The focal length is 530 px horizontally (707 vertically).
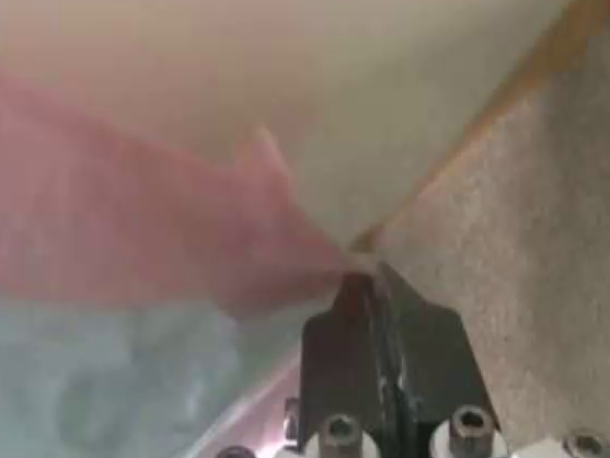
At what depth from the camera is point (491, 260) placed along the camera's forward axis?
1.841 feet

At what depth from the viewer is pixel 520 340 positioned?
0.51 metres

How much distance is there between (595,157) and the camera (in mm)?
484

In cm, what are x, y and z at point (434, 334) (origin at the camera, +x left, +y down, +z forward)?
(-3.0, 1.8, 12.0)

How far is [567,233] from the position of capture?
0.49m

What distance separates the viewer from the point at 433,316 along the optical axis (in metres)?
0.13

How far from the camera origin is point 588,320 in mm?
459

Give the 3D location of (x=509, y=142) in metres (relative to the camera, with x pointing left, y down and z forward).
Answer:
(-0.220, -0.068, 0.567)

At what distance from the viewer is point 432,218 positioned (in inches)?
25.62

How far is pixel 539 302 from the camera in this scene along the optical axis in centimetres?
50.5

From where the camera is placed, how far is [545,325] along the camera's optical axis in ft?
1.62
